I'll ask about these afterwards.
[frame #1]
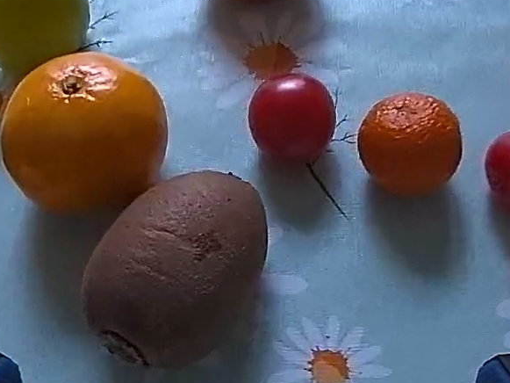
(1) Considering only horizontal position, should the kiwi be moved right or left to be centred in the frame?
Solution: right
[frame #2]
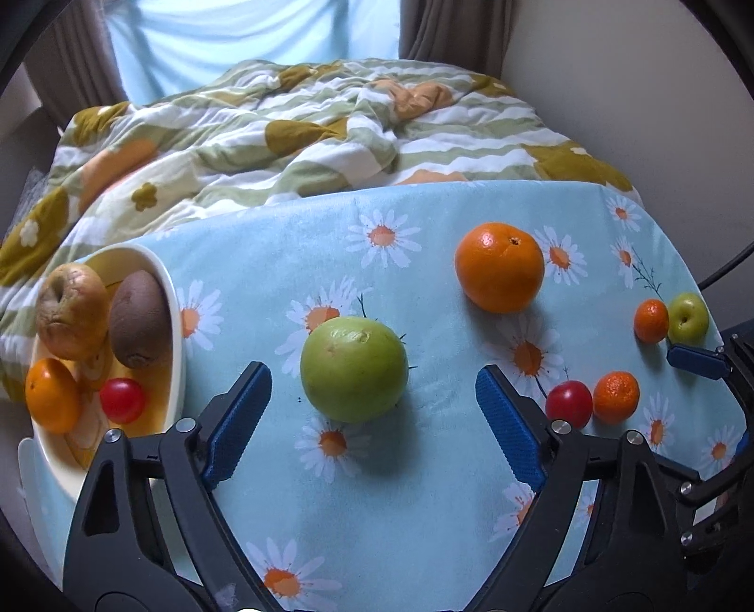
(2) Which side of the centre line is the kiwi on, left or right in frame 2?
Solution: left
